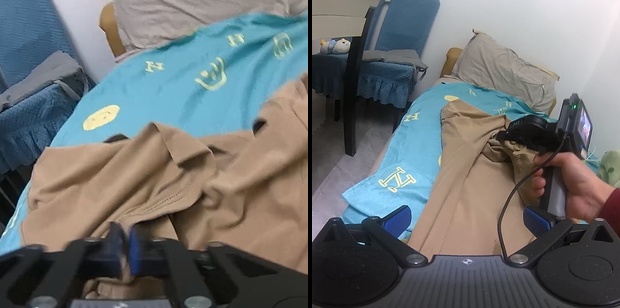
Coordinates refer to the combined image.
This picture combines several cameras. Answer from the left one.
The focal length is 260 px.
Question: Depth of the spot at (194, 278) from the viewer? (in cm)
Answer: Its depth is about 6.9 cm.

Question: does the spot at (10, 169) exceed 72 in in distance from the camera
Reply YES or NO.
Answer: NO

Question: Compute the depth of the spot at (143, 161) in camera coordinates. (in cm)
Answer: 18.2 cm from the camera.

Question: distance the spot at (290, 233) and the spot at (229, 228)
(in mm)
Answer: About 40 mm, straight-line.

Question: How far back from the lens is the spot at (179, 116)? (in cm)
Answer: The camera is 34.4 cm from the spot at (179, 116).

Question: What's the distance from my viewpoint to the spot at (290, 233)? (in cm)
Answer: Estimated at 13.7 cm.

